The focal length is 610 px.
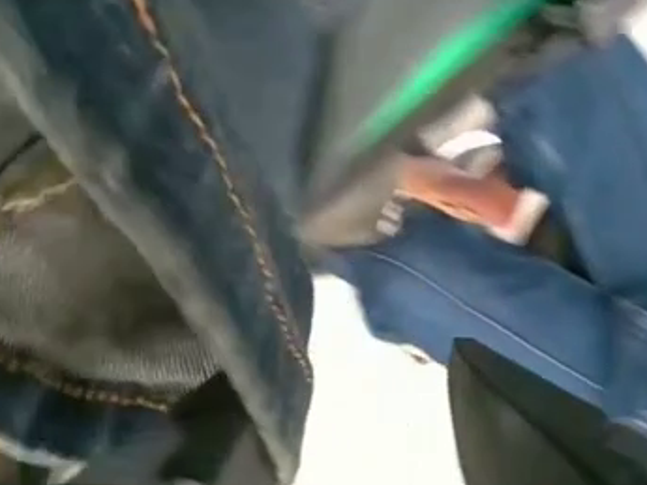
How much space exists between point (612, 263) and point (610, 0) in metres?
0.454

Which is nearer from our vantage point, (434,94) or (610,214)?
(434,94)

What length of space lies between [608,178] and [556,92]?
0.117m

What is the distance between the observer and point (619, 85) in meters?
0.670

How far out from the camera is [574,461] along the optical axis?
6.3cm

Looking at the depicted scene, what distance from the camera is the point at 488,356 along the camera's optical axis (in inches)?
3.75

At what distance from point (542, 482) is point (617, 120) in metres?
0.698

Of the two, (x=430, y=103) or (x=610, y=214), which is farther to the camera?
(x=610, y=214)

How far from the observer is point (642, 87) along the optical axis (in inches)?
26.48

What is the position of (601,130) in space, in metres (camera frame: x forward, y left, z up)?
(0.689, -0.306, 0.124)

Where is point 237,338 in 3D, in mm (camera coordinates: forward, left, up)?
(88, 13, -14)

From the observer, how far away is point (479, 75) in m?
0.398

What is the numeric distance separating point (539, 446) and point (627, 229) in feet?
2.412

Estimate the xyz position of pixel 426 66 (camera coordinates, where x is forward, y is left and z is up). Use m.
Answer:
(0.364, -0.060, 0.104)

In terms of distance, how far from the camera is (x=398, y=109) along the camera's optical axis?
374 mm

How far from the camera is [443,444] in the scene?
649 mm

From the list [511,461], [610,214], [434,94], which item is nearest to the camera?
[511,461]

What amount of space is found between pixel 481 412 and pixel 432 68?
313 millimetres

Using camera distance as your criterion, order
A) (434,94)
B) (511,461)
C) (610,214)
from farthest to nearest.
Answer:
(610,214)
(434,94)
(511,461)

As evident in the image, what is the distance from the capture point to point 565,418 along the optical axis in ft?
0.240

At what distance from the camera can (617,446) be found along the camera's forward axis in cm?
6.6
